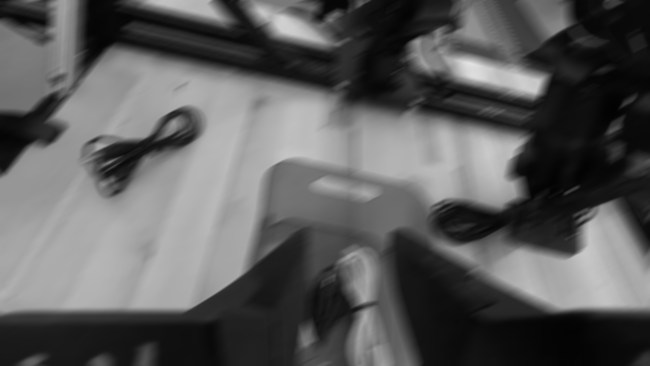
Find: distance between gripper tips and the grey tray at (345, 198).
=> About 251mm
